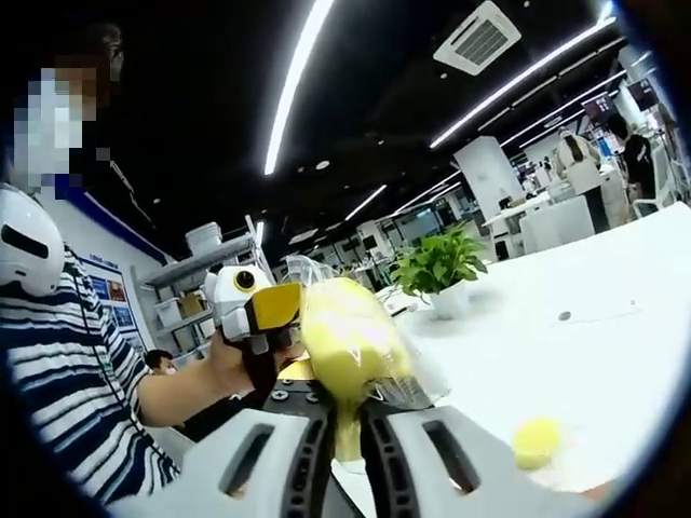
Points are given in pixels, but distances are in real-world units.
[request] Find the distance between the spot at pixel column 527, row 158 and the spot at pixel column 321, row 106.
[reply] I get 4.95 m.
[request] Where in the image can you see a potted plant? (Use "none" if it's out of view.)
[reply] column 441, row 270
